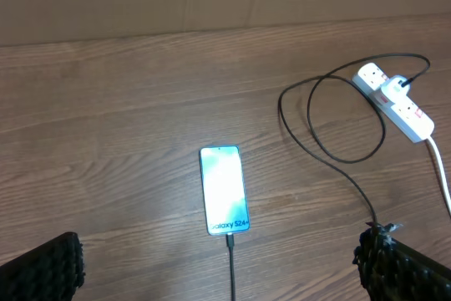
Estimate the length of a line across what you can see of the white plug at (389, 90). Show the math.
Physical size ≈ 20.3 cm
Edges: (365, 66), (431, 132)
Size in pixels = √((431 - 365)² + (132 - 66)²) = 93 px
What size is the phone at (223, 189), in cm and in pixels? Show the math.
Physical size ≈ 15.7 cm
Edges: (218, 146), (229, 233)
Size in pixels = √((229 - 218)² + (233 - 146)²) = 88 px
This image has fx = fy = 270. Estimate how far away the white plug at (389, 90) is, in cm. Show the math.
Distance = focal length × physical size / size in pixels = 270 × 20.3 / 93 = 58.9 cm
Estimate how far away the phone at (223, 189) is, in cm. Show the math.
Distance = focal length × physical size / size in pixels = 270 × 15.7 / 88 = 48.2 cm
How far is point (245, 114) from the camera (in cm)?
55.4
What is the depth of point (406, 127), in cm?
59.3
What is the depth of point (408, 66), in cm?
67.0
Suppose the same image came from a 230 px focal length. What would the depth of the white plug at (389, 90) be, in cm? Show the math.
Distance = focal length × physical size / size in pixels = 230 × 20.3 / 93 = 50.2 cm
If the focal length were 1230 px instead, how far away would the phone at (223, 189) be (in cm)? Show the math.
Distance = focal length × physical size / size in pixels = 1230 × 15.7 / 88 = 219.4 cm
